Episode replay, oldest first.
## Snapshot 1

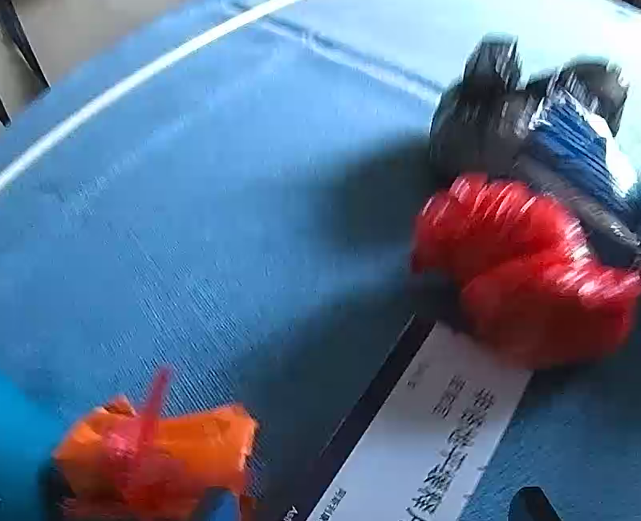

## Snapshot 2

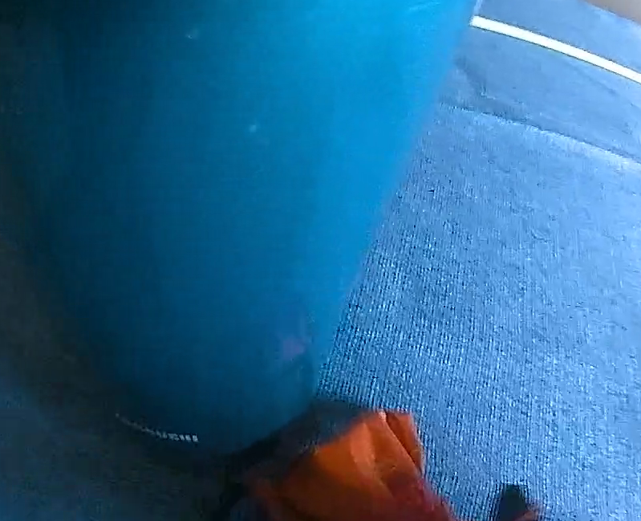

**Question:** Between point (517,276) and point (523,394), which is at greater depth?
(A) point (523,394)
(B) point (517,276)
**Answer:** (B) point (517,276)

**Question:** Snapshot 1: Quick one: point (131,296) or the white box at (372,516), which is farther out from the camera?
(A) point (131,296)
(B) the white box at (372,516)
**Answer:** (A) point (131,296)

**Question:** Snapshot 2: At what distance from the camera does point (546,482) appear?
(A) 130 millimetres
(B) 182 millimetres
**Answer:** (A) 130 millimetres

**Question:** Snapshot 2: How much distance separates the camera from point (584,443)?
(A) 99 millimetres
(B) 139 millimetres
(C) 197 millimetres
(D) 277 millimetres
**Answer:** (B) 139 millimetres

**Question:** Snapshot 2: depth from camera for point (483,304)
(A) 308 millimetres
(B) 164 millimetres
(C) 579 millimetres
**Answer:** (B) 164 millimetres

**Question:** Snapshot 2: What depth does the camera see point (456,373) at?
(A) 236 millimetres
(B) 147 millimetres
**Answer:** (B) 147 millimetres

